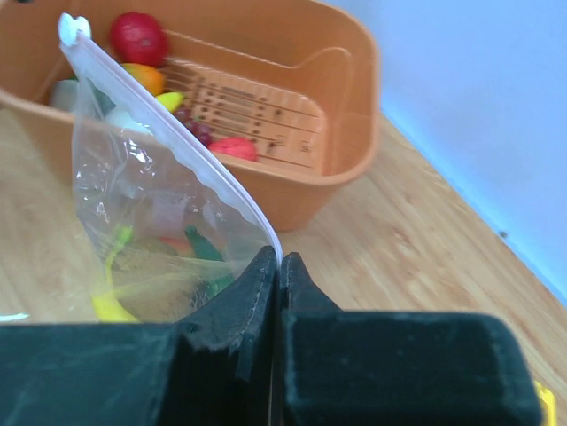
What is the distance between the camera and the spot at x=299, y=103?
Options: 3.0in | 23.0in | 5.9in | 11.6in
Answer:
23.0in
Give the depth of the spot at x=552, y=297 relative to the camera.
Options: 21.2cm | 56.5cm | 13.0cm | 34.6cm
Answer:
56.5cm
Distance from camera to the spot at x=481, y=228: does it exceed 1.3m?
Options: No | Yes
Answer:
No
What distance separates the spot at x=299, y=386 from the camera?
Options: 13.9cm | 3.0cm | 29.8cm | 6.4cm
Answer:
3.0cm
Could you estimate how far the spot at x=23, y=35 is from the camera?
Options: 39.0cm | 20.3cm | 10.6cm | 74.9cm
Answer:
39.0cm
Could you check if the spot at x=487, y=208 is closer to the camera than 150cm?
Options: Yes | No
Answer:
Yes
